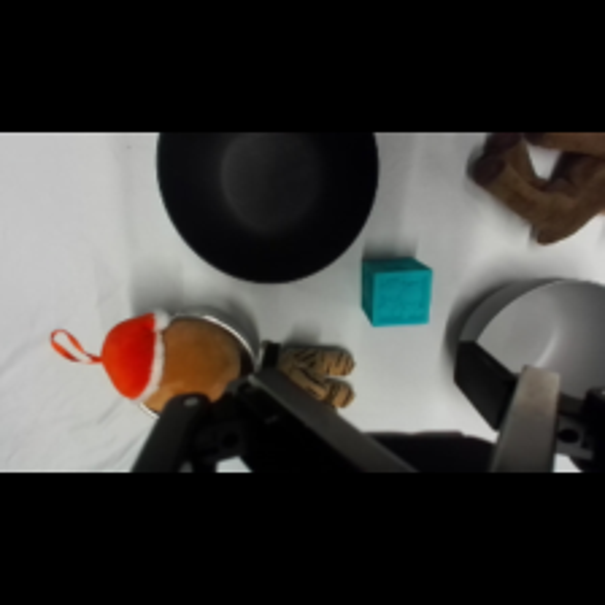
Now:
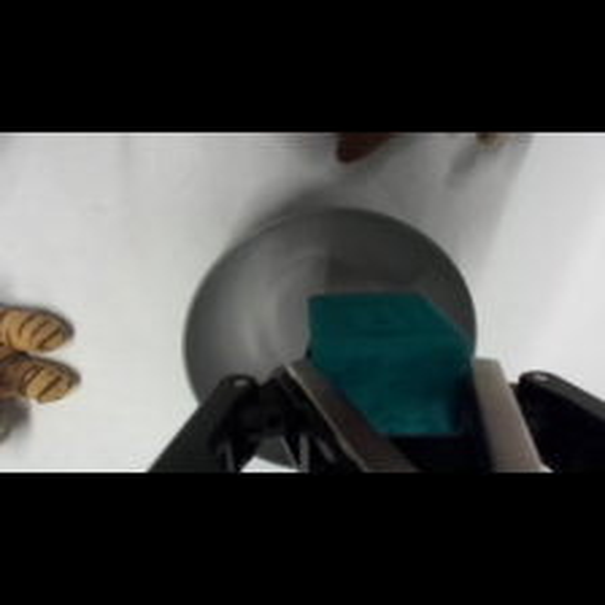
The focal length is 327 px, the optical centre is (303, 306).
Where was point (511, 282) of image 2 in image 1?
out of view
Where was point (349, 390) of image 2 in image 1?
out of view
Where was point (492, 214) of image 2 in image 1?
out of view
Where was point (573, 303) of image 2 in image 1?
out of view
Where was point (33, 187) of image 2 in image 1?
[344, 276]
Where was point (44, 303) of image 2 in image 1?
[337, 344]
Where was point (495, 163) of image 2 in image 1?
out of view
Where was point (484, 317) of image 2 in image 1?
out of view
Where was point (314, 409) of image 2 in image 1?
on the gripper
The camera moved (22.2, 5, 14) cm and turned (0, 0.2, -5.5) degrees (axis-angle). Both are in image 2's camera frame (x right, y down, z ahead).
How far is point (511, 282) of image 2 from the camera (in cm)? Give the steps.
In image 1: out of view, so can't triangulate
Estimated depth ~ 24.2 cm
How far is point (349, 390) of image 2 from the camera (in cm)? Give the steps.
In image 1: out of view, so can't triangulate
Estimated depth ~ 11.3 cm
